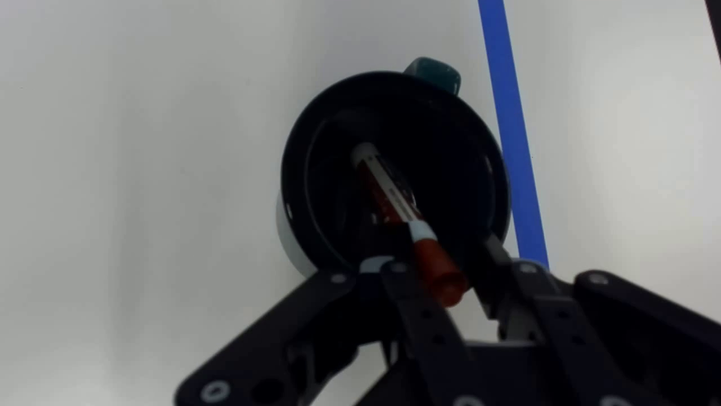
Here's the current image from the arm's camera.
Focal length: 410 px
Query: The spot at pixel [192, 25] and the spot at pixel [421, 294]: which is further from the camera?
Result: spot at pixel [192, 25]
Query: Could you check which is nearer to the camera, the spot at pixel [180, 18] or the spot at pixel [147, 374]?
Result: spot at pixel [147, 374]
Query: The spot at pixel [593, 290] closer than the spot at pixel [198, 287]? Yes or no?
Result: yes
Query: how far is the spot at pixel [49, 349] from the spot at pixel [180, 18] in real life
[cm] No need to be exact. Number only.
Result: 20
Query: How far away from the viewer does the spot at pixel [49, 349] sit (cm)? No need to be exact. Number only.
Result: 20
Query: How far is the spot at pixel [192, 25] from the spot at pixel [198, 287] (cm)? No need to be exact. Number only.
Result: 16
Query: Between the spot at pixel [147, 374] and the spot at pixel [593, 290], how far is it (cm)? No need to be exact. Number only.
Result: 21
